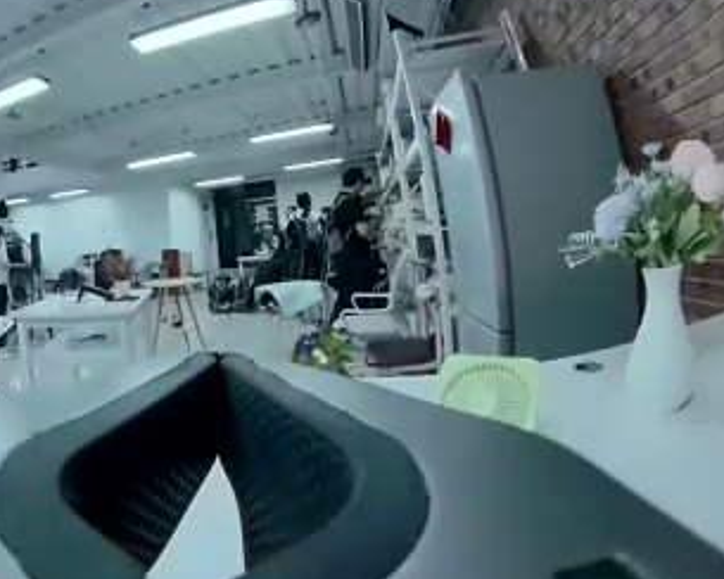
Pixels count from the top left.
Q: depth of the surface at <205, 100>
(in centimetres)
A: 323.5cm
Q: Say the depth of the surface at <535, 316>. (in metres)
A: 1.248m
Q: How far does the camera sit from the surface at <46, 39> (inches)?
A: 56.2in
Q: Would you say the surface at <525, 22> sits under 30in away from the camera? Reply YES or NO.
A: NO
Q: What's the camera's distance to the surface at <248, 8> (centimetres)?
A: 166.4cm
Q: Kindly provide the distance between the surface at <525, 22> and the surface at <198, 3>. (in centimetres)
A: 217.8cm
